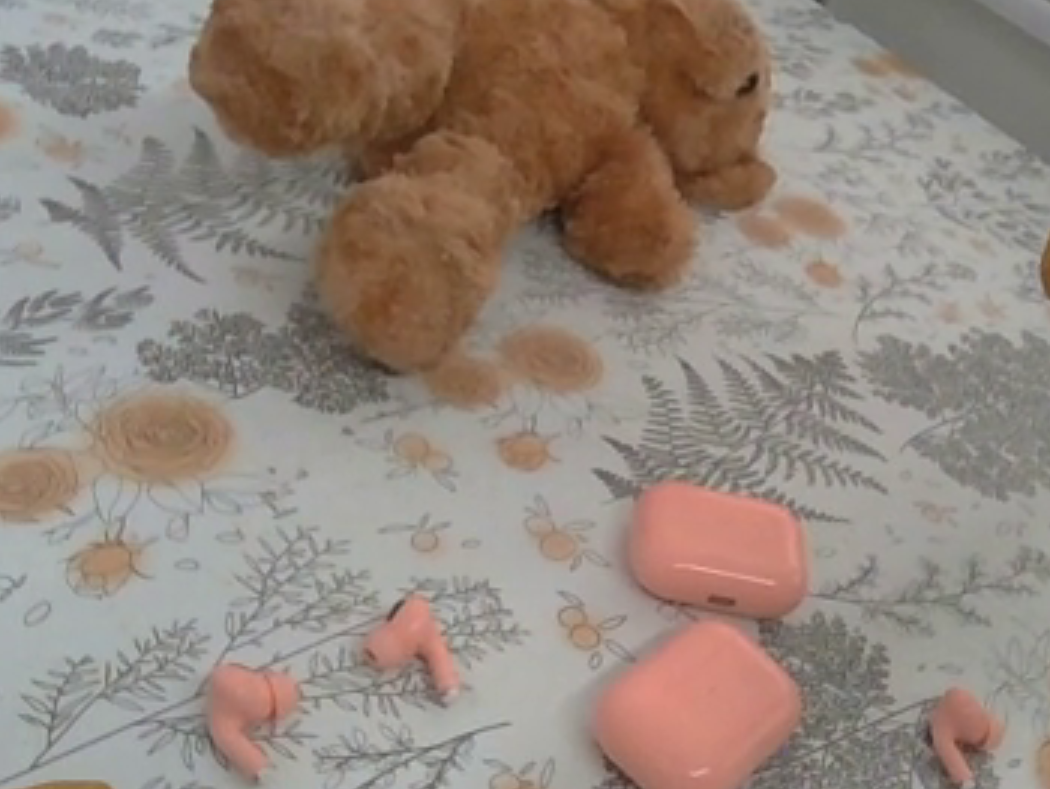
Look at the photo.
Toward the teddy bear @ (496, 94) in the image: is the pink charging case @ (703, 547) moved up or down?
up

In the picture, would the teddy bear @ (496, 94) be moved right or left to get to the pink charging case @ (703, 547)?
right

